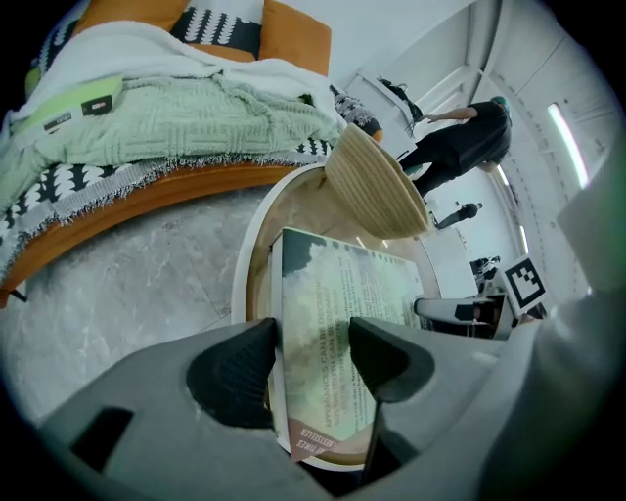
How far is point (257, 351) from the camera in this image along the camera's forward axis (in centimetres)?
6.4

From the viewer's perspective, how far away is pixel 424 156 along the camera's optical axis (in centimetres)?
84.0

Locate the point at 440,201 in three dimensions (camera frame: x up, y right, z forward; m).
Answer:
(1.380, 3.792, 3.476)

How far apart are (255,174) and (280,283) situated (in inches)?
16.58

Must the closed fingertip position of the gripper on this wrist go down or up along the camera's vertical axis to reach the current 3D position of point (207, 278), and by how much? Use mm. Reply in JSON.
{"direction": "down", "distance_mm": 55}

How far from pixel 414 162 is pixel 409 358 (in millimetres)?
1340

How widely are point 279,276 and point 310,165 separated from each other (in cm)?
21.1

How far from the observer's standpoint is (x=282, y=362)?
74 millimetres

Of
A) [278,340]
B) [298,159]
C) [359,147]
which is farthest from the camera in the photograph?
[298,159]

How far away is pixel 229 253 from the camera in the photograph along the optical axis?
519 millimetres

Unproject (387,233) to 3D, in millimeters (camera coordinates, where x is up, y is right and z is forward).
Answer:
(22, 119, 220)

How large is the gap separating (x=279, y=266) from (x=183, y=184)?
14.18 inches

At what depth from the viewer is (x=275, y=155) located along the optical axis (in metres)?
0.376

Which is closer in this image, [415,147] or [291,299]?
[291,299]

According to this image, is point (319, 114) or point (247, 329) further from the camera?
point (319, 114)

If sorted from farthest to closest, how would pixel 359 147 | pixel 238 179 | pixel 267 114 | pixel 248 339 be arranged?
1. pixel 238 179
2. pixel 267 114
3. pixel 359 147
4. pixel 248 339

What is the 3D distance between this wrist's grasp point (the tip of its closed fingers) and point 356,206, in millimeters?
167

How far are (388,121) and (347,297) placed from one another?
1297 millimetres

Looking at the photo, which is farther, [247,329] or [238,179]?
[238,179]

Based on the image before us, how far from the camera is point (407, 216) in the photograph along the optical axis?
18.5 centimetres

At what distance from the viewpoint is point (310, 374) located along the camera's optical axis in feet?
0.251

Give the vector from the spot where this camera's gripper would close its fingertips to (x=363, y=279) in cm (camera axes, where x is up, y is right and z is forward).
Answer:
(2.6, 3.5, 1.1)

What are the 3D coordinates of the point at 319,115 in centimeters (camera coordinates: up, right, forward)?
(45.1, 2.1, 40.6)

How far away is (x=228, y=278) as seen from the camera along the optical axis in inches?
19.16

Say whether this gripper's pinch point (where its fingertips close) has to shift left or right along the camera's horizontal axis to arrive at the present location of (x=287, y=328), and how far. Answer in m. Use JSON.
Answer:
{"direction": "left", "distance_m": 0.024}

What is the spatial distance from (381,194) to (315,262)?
0.489 ft

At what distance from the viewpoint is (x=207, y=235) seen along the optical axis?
49.2 cm
